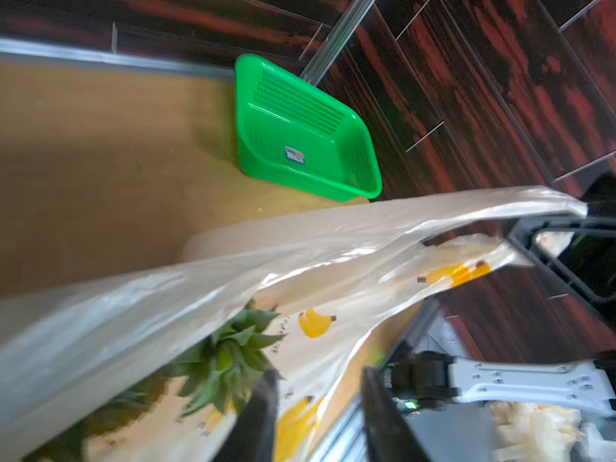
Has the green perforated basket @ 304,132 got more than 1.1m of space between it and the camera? No.
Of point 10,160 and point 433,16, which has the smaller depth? Point 10,160.
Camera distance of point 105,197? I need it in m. 0.381m.
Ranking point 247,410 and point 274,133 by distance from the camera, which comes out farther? Point 274,133.
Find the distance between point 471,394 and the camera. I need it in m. 0.407m.
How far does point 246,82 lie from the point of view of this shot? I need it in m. 0.554m.
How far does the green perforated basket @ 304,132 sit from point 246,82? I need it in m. 0.196m.
